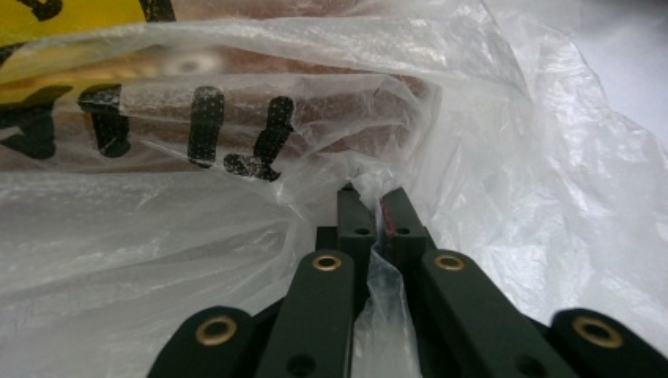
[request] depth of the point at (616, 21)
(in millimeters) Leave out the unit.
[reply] 232
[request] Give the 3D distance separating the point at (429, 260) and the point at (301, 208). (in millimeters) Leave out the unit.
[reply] 72
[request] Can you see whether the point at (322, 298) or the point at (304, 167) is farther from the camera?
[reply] point at (304, 167)
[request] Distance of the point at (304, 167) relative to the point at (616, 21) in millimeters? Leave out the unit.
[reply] 249
